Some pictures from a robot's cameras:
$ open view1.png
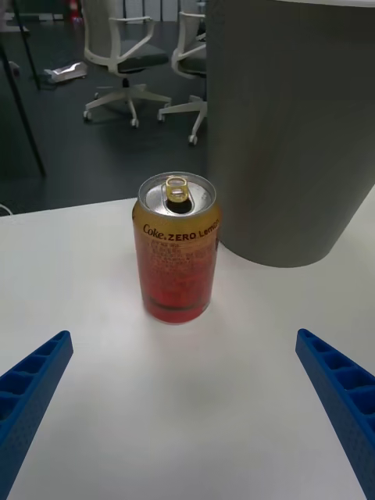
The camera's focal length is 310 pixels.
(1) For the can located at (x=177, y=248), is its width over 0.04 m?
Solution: yep
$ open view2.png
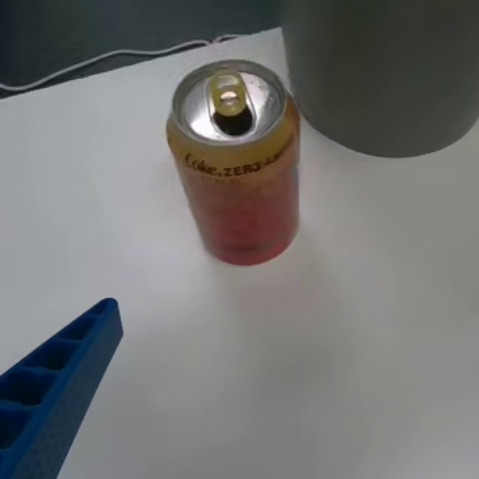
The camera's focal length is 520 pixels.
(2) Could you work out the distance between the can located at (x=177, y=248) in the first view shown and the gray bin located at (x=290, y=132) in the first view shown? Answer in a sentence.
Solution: The real-world distance between the can located at (x=177, y=248) in the first view shown and the gray bin located at (x=290, y=132) in the first view shown is approximately 0.120 m.
